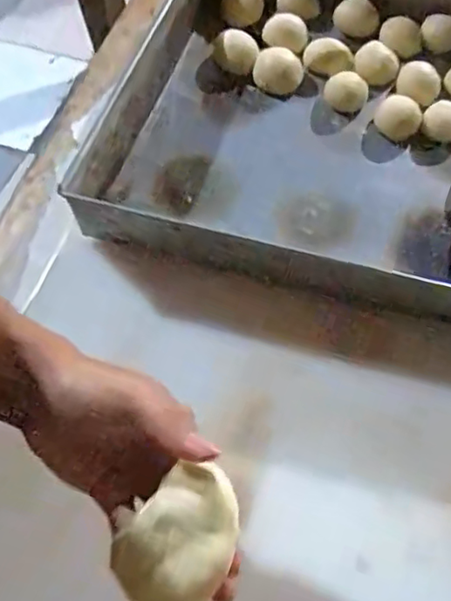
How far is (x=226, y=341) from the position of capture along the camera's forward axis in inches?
20.27

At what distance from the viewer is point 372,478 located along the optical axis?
45.6 centimetres

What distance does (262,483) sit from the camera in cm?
46.8

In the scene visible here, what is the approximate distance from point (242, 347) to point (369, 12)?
0.44 meters

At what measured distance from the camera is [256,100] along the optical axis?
62.9 cm

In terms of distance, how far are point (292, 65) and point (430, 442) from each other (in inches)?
16.54

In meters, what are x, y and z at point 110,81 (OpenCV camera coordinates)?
(-0.123, -0.241, 0.647)

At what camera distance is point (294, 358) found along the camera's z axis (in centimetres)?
49.5

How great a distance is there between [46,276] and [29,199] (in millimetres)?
92

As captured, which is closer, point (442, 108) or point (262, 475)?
point (262, 475)

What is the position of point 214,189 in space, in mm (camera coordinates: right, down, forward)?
(-9, -111, 579)

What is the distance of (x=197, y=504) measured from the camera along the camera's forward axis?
0.33m

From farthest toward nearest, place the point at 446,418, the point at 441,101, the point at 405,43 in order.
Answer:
the point at 405,43 → the point at 441,101 → the point at 446,418

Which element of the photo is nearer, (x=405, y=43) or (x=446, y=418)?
(x=446, y=418)

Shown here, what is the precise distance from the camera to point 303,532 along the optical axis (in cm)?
44.9

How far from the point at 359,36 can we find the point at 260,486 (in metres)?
0.52

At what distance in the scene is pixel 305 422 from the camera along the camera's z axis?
0.48m

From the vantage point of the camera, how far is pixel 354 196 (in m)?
0.56

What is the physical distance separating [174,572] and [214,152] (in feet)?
1.32

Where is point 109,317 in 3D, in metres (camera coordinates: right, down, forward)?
(-0.101, 0.013, 0.551)

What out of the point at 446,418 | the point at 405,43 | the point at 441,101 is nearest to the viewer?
the point at 446,418

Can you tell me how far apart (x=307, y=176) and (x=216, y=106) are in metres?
0.14
